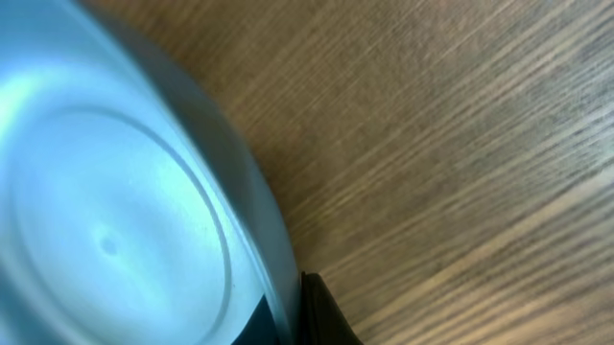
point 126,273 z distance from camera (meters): 0.132
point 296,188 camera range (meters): 0.110
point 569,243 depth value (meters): 0.092
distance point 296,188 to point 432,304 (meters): 0.062
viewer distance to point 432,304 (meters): 0.108
